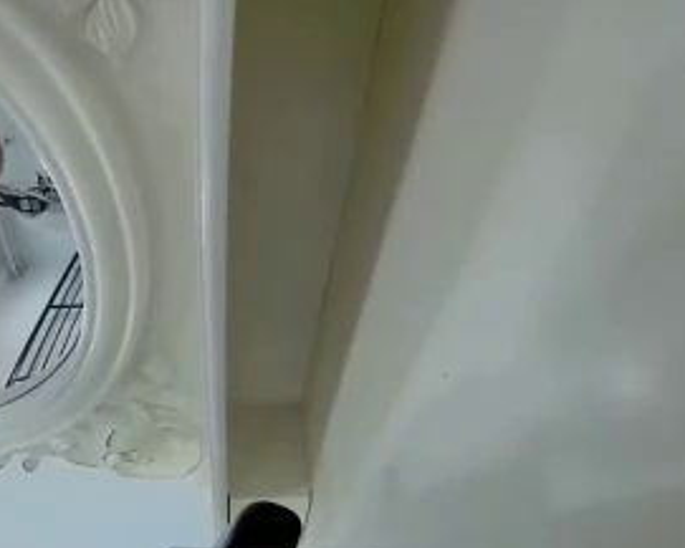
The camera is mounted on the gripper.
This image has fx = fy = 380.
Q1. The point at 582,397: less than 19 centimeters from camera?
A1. Yes

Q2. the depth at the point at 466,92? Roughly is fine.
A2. It's roughly 15 centimeters from the lens.

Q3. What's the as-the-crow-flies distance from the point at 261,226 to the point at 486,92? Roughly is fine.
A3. Roughly 17 centimeters in a straight line.

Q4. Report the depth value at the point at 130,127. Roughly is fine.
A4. It's roughly 22 centimeters from the lens.

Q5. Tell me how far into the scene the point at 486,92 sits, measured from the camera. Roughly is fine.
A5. Estimated at 14 centimeters.

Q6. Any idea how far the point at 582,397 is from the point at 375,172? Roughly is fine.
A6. ~18 centimeters

